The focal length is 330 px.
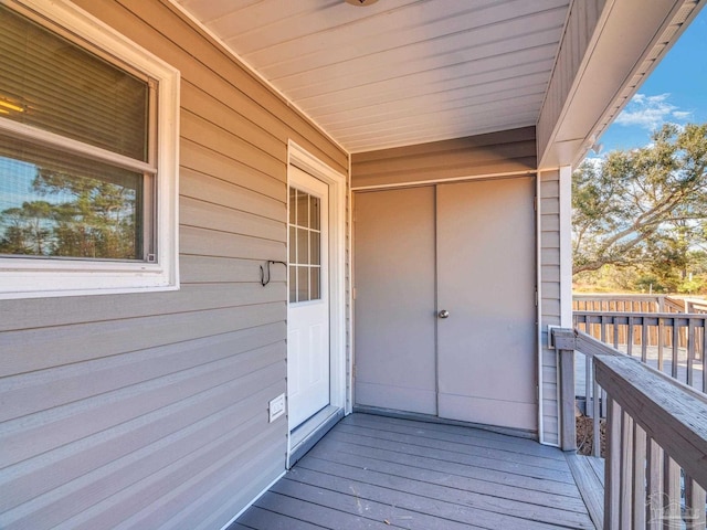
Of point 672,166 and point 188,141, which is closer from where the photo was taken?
point 188,141

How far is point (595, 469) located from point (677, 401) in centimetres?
183

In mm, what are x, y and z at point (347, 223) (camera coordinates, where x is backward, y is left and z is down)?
(-3191, 58, -398)

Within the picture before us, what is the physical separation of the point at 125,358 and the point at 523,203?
9.22ft

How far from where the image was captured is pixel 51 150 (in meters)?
1.05

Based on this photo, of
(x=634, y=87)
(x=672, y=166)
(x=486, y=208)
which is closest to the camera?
(x=634, y=87)

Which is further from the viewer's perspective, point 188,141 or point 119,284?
point 188,141

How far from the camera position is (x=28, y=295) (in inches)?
37.9

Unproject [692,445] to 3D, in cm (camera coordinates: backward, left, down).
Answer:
(-72, -73, 39)

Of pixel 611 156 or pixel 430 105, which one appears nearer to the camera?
pixel 430 105

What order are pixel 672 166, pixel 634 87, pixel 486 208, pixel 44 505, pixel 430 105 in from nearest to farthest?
pixel 44 505 → pixel 634 87 → pixel 430 105 → pixel 486 208 → pixel 672 166

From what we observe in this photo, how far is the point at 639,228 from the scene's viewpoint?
6.54 metres

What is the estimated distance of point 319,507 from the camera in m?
1.85

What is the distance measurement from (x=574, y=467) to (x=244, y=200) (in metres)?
2.74

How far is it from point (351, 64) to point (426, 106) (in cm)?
70

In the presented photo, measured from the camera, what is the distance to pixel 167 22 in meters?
1.41

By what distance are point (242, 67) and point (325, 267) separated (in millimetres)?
1665

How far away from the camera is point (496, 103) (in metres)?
2.26

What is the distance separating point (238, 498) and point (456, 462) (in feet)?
4.76

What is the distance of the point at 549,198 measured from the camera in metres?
2.62

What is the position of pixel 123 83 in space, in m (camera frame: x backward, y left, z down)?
(-1.26, 0.88, -0.69)

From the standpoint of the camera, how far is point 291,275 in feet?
8.29

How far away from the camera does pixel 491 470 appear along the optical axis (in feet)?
7.28
